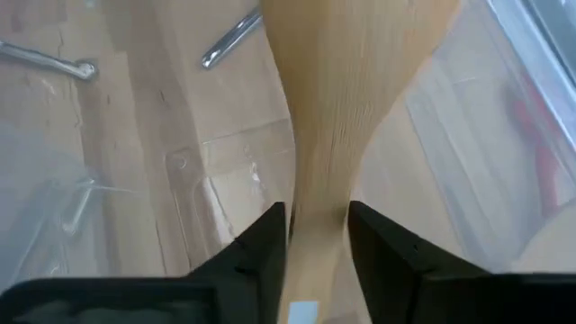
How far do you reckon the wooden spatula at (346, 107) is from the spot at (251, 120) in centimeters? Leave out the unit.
16.1
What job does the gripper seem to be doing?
It seems to be picking up or putting down a wooden utensil.
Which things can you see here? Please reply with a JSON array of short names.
["wooden utensil", "black gripper fingers", "clear plastic containers", "thin metal objects"]
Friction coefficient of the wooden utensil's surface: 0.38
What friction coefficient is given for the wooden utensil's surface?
The friction coefficient given for it is 0.38.
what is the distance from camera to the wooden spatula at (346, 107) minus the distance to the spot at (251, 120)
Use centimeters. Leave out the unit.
-15.2
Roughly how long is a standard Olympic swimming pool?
A standard Olympic swimming pool is 50 metres long.
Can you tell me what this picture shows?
A wooden utensil is held between two black gripper fingers above a light brown surface with clear plastic containers and some thin metal objects.
